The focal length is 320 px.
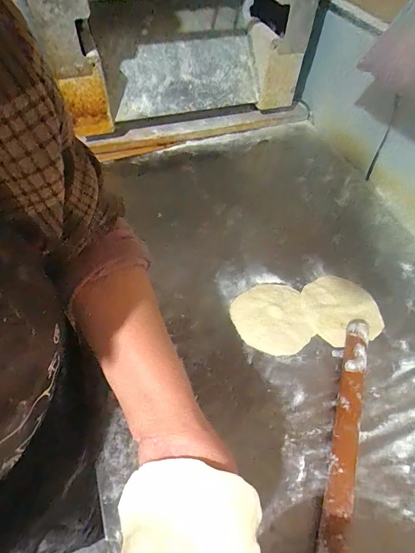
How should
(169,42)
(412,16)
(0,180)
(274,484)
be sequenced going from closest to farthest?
1. (0,180)
2. (274,484)
3. (412,16)
4. (169,42)

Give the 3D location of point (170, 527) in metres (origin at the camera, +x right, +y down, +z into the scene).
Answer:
(-0.028, 0.189, 0.242)

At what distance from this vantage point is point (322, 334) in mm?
450

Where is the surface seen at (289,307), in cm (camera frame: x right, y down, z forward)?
(12.1, 4.6, 47.0)

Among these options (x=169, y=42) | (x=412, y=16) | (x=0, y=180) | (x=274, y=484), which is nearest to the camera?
(x=0, y=180)

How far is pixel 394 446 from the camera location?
1.210 feet

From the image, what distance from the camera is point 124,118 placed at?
630 millimetres

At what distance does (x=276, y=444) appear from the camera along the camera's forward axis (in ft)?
1.202

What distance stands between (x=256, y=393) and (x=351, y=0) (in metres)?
0.645

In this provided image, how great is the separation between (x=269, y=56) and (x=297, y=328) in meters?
0.541

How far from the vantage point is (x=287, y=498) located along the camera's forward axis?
1.105 feet

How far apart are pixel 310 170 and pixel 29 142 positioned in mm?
603

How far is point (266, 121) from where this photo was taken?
0.754m

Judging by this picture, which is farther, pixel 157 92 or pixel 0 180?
pixel 157 92

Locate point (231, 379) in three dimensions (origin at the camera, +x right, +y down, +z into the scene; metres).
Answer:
(0.031, 0.133, 0.411)

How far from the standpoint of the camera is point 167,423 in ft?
0.844

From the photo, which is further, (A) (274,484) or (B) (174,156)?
(B) (174,156)

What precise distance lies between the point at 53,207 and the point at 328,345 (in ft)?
1.265

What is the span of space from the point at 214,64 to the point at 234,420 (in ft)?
2.215

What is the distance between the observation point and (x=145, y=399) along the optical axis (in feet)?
0.874

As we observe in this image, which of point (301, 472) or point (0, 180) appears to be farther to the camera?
point (301, 472)

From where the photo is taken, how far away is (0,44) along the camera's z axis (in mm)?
144

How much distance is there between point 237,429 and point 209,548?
0.481 feet
